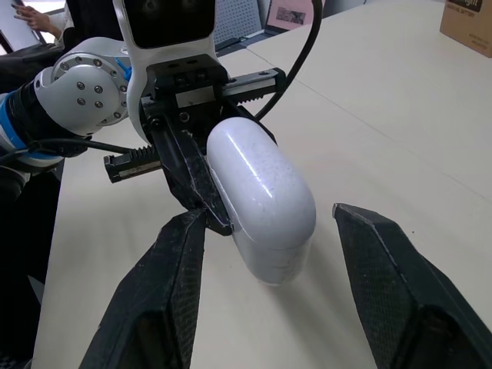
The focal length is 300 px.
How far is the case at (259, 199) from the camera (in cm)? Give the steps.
Real size ≈ 2.5 cm
Edge pixels: (227, 211), (305, 183)
Size in the image = √((305 − 227)² + (211 − 183)²) = 83 px
Depth = focal length × real size / size in the image = 300 × 2.5 / 83 = 9.0 cm
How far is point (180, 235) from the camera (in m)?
0.075
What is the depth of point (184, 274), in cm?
7.0
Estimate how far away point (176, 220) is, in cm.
8.2
